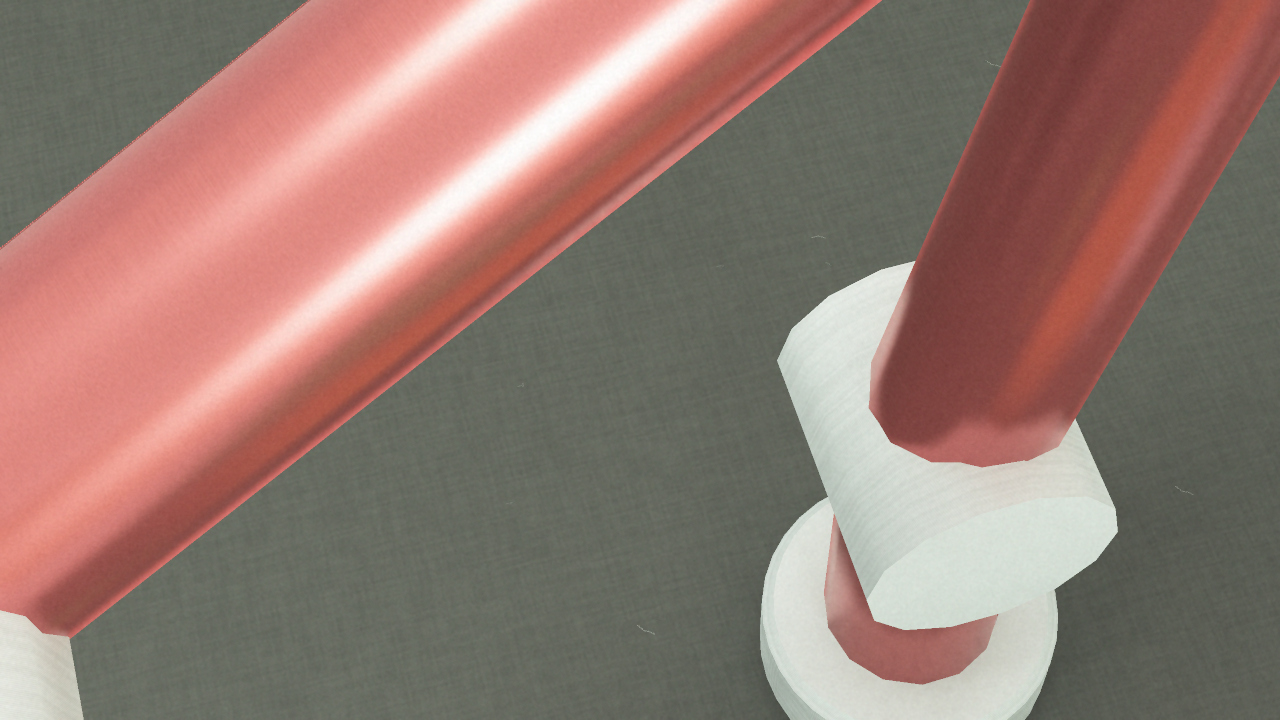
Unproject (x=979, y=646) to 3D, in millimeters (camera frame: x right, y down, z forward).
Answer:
(118, 99, 791)

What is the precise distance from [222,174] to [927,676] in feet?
1.542

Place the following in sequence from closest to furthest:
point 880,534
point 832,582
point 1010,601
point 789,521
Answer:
point 880,534
point 1010,601
point 832,582
point 789,521

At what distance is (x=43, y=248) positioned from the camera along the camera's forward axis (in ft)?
1.254

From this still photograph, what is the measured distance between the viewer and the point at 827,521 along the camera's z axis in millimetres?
828

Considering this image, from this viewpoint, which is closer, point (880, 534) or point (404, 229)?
point (404, 229)

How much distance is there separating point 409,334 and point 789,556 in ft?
1.480

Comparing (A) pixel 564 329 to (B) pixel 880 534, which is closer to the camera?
(B) pixel 880 534

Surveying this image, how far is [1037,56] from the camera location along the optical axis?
1.786 ft

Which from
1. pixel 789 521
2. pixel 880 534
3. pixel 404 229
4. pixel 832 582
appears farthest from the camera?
pixel 789 521

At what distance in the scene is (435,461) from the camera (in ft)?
2.895

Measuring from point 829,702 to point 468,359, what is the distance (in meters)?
0.212

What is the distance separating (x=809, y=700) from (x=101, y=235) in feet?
1.526

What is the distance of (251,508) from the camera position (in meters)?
0.873

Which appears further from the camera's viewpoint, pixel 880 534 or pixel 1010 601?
pixel 1010 601

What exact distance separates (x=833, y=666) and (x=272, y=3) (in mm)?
402

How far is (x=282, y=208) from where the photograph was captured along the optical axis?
0.370 metres

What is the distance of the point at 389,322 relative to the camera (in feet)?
1.252

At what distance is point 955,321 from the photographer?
61.8cm

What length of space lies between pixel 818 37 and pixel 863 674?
0.443 meters

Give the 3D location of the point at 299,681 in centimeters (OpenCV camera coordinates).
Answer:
(-12.5, 11.8, 83.7)

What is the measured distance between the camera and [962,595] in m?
0.700

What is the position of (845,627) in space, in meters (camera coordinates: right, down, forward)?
(0.071, 0.092, 0.787)
